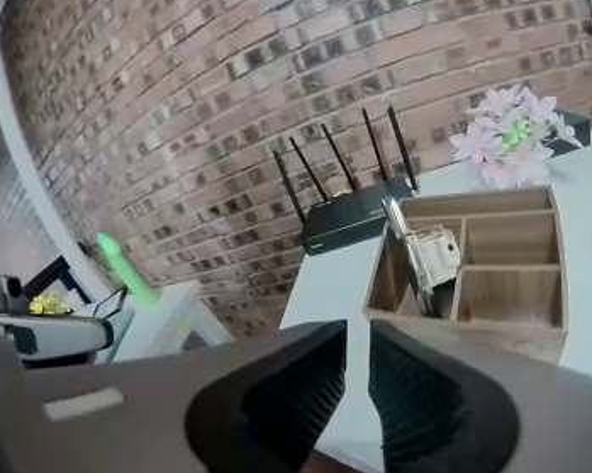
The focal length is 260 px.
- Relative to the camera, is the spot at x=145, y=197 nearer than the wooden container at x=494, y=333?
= no
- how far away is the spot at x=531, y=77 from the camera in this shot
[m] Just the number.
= 0.388
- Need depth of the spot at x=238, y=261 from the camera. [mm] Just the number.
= 984
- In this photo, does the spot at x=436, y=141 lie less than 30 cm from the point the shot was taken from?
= no
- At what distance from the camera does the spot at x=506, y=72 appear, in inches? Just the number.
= 16.1
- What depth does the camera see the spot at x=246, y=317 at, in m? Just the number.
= 1.168
